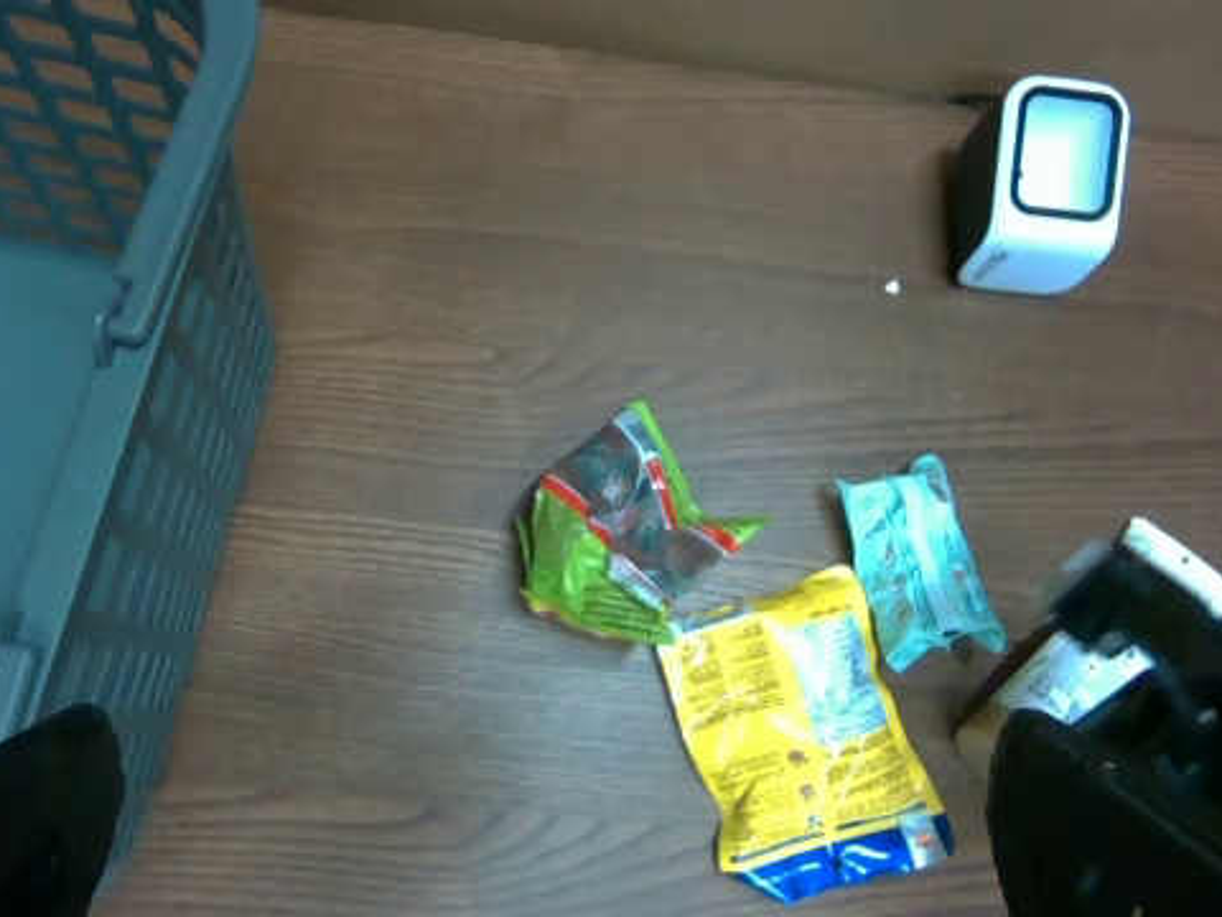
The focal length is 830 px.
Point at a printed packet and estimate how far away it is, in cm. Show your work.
Location: (622, 543)
Endpoints: (549, 469), (678, 595)
Size in the image = sqrt((678 - 549)^2 + (595 - 469)^2) = 180 px
Actual size ≈ 10.5 cm
Distance = focal length * actual size / size in the image = 830 * 10.5 / 180 = 48.4 cm
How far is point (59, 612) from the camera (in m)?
0.225
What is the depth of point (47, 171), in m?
0.438
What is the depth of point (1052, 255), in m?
0.558
